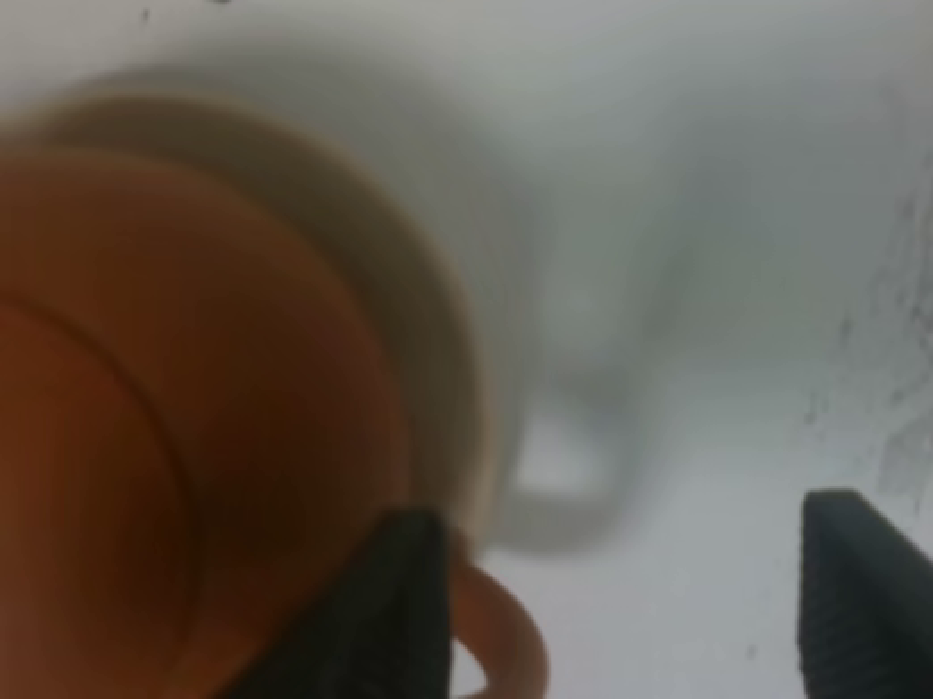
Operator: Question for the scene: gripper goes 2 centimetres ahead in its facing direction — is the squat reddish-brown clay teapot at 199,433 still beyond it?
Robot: No
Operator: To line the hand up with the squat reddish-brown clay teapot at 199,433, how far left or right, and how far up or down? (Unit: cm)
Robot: 4.7 centimetres left / 1.1 centimetres up
